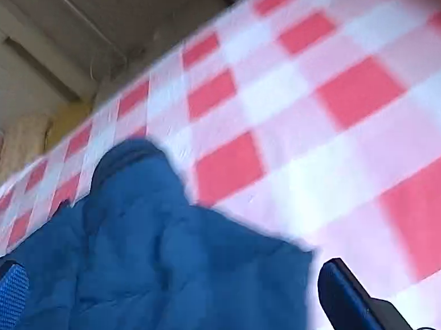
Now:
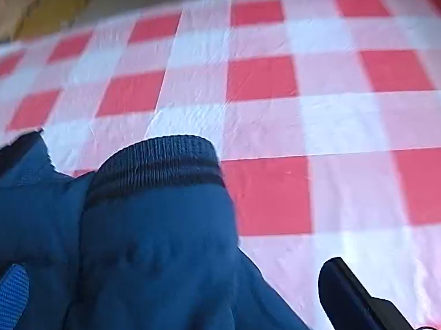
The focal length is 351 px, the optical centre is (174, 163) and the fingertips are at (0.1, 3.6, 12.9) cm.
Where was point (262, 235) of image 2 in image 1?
[231, 195]
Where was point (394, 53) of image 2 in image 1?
[303, 21]
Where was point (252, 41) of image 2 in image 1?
[200, 71]
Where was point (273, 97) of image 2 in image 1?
[221, 103]
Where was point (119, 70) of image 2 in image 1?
[116, 139]
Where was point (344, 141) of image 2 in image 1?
[276, 104]
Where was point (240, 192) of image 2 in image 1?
[209, 176]
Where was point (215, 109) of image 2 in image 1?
[183, 132]
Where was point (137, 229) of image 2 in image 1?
[109, 201]
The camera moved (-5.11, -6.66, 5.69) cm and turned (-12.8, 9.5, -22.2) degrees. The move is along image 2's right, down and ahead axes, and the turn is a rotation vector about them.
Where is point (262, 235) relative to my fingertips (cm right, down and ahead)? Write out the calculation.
In image 1: (231, 195)
Lens distortion: small
Without the rotation = (231, 195) rotated by (12.8, -9.5, 22.2) degrees = (172, 126)
Parallax in y = 126 - 235 = -109 px
Pixels from centre = 126 - 163 = -37 px
Depth = (focal length * move down - pixels from centre * move ahead) / parallax = (351 * (-6.66) - (-37) * 5.69) / (-109) = (-2337.66 - (-210.53)) / (-109) = -2127.13 / (-109) = 19.5 cm
Right of the camera ~ 5.1 cm
Down from the camera ~ 4.2 cm
From the fingertips = (right, down, depth) - fingertips = (5.1, 4.2, 19.5) - (0.1, 3.6, 12.9) = (5.0, 0.6, 6.6) cm
Is that point where the fingertips would close? no
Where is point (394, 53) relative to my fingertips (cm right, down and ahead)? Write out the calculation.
In image 1: (303, 21)
Lens distortion: too large to triangulate
Depth by eye ~ 24.8 cm
Right of the camera ~ 19.0 cm
Down from the camera ~ -9.5 cm
From the fingertips = (right, down, depth) - fingertips = (19.0, -9.5, 24.8) - (0.1, 3.6, 12.9) = (18.9, -13.1, 11.9) cm
Is that point where the fingertips would close? no
